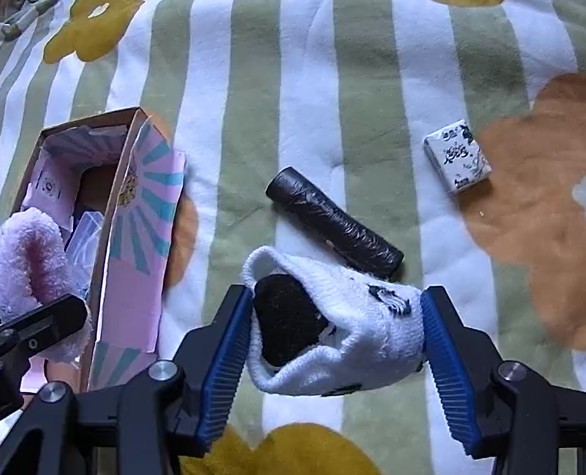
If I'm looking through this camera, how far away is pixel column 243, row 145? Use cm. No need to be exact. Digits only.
42
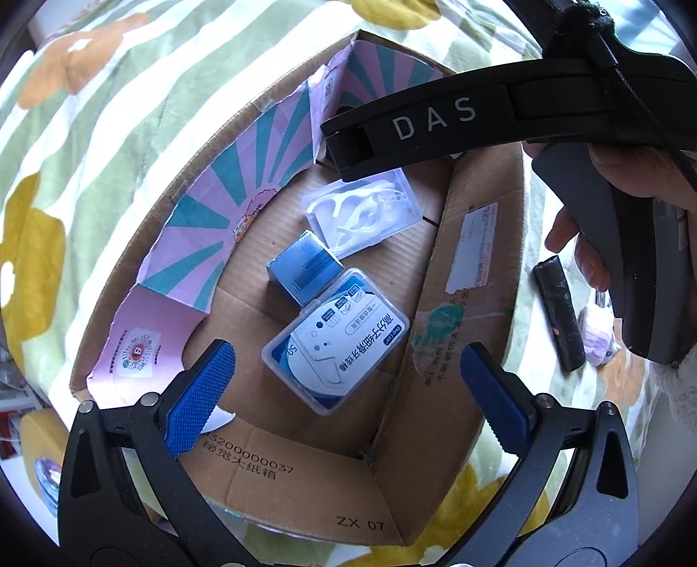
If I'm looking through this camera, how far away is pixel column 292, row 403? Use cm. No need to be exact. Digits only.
18
